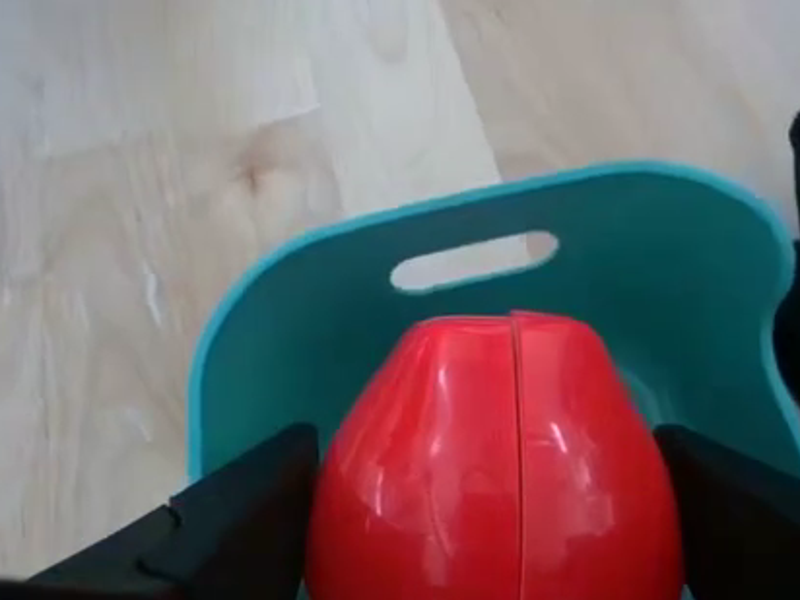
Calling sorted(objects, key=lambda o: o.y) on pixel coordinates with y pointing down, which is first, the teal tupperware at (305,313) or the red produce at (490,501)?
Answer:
the teal tupperware
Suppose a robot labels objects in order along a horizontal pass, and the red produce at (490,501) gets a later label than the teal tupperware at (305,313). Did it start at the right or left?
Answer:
left
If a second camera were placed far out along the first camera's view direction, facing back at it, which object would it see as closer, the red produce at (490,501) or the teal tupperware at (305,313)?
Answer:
the teal tupperware
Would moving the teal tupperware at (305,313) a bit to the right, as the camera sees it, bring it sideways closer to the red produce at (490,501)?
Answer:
yes
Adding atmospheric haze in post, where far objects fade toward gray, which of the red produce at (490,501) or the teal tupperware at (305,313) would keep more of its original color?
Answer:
the red produce
